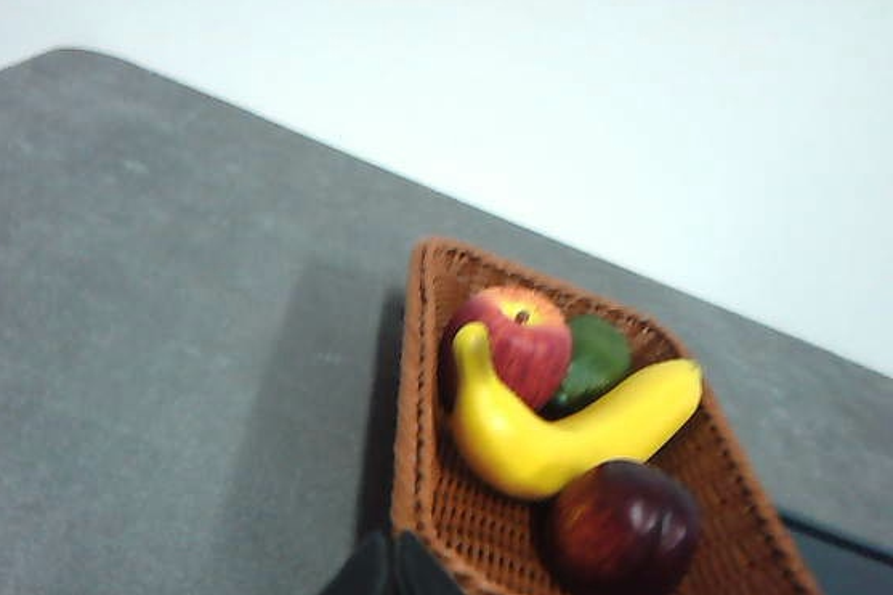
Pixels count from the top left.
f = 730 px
Across, is the plum bigger than 140 millimeters? Write 1 for yes and 0 for no. -> 0
What's nearer the camera in this picture, the plum or the red apple? -> That would be the plum.
Depth to the yellow banana, please. Use millimeters. -> Looks like 344 millimeters.
